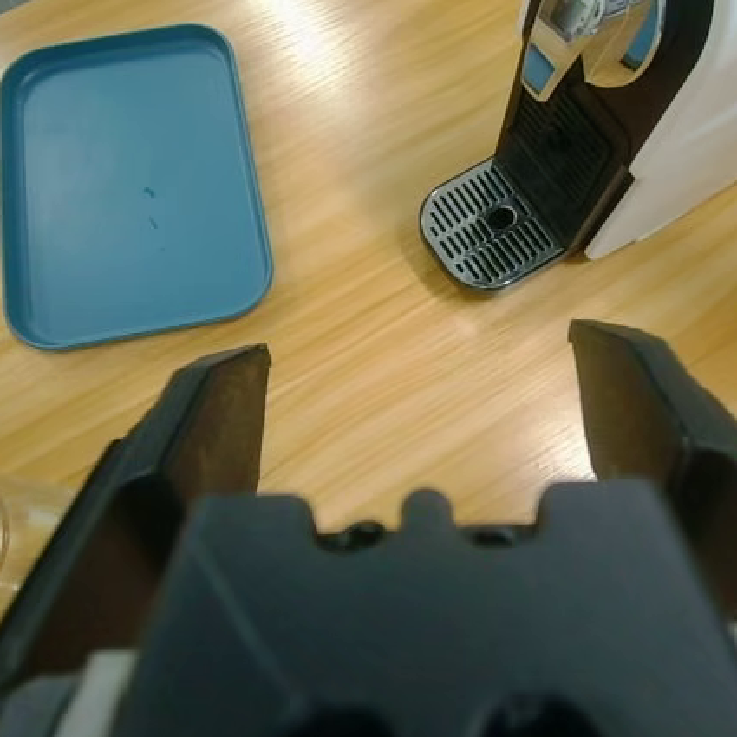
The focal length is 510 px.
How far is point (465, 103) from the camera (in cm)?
38.3
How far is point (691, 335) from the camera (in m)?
0.347
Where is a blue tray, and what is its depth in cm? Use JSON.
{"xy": [132, 222], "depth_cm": 34.9}
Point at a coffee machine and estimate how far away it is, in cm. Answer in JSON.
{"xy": [680, 58], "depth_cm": 19.2}
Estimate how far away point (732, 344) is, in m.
0.347
